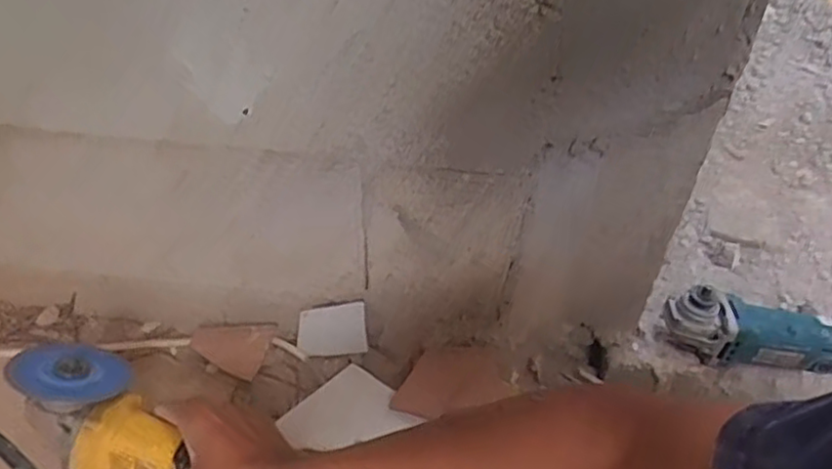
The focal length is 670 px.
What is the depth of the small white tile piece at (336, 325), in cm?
77.1
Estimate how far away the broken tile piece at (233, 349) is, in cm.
77.6
